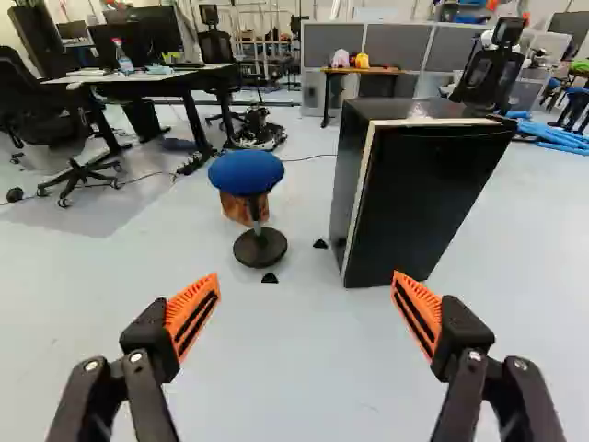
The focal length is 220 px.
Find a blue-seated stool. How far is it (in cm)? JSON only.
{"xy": [246, 174], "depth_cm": 93.7}
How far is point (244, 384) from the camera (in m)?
0.812
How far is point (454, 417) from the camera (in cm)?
8.0
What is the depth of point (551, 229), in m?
1.504
